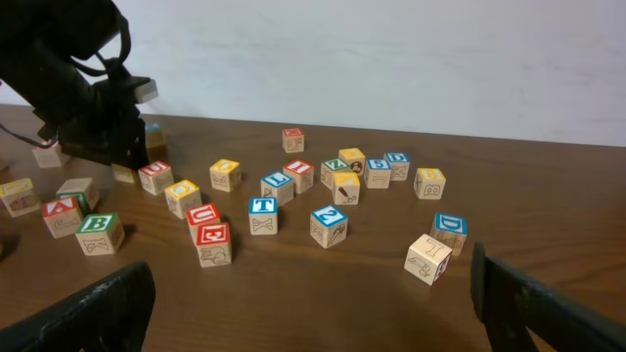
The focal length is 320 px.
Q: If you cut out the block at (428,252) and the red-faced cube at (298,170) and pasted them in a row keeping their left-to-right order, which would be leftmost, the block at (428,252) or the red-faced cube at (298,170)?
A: the red-faced cube
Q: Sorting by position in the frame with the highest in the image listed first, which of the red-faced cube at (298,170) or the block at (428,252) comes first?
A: the red-faced cube
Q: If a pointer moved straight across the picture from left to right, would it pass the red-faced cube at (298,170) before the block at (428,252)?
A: yes
